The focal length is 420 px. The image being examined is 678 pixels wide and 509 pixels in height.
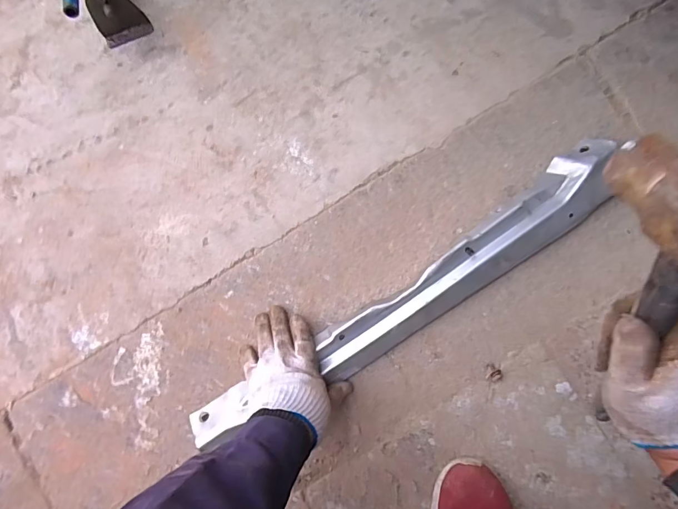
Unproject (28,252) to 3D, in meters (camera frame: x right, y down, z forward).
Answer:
(-0.507, -0.003, 0.690)

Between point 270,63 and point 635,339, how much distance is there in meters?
0.648

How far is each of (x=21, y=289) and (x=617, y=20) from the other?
101.2 cm

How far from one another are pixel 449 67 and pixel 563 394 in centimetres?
50.9

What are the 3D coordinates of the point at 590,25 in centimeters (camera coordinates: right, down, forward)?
(38.1, -34.7, 64.2)

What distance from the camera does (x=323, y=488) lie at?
59.5 cm

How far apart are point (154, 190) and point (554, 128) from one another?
616mm

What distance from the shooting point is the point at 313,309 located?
0.616 metres

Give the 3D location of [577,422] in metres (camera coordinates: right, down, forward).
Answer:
(0.332, 0.234, 0.588)

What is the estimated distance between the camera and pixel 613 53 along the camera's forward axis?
2.063ft

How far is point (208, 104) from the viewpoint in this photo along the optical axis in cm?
71.2

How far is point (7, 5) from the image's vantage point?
0.848m

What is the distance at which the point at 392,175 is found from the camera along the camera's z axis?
2.053 ft

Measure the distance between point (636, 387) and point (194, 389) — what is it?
1.741 ft

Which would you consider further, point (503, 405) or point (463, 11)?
point (463, 11)

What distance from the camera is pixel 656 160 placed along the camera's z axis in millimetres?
242

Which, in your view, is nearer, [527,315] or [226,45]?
[527,315]

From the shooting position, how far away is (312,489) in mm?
595

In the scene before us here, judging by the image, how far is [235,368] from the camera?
611 millimetres

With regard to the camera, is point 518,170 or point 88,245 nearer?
point 518,170

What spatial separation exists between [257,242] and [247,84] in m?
0.279
